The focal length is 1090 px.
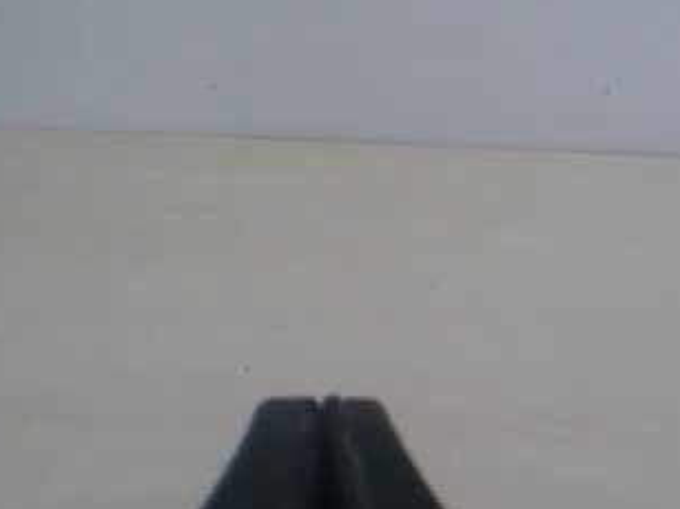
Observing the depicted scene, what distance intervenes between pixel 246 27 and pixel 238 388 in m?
0.259

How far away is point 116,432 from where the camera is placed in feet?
1.410

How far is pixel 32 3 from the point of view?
62.2 cm

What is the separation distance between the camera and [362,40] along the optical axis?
0.642 m

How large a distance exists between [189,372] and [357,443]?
36.9 centimetres

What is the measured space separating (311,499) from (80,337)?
1.326 feet

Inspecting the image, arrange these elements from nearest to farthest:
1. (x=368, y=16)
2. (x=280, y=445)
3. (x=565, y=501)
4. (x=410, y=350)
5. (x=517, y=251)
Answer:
(x=280, y=445) < (x=565, y=501) < (x=410, y=350) < (x=517, y=251) < (x=368, y=16)

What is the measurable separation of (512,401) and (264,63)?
0.282 meters

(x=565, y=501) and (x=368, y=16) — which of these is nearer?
(x=565, y=501)

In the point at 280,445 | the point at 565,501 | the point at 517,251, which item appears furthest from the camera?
the point at 517,251

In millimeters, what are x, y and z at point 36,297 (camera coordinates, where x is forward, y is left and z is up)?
(508, 141, -20)

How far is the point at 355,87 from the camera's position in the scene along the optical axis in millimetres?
659

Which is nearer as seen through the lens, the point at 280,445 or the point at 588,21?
the point at 280,445

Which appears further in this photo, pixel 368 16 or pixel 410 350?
pixel 368 16

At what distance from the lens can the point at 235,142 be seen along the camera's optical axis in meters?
0.667

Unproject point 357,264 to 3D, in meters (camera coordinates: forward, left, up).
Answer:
(0.552, -0.009, -0.005)

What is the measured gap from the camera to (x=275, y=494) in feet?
0.310

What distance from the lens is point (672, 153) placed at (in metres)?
0.693

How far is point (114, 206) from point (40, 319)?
0.366 feet

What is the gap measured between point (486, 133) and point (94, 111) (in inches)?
9.61

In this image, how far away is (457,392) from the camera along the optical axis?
1.528ft

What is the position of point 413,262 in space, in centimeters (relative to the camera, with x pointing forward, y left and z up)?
(55.7, -3.7, -0.4)

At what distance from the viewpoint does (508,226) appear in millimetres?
596
